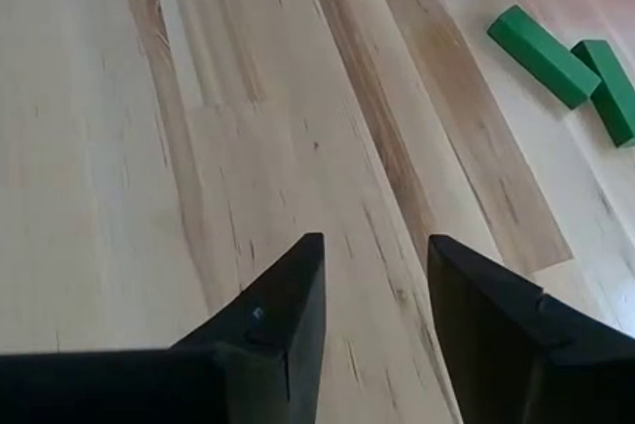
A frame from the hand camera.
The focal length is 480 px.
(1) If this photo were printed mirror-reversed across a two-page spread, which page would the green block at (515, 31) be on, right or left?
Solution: left
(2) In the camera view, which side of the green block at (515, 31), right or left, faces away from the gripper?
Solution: right
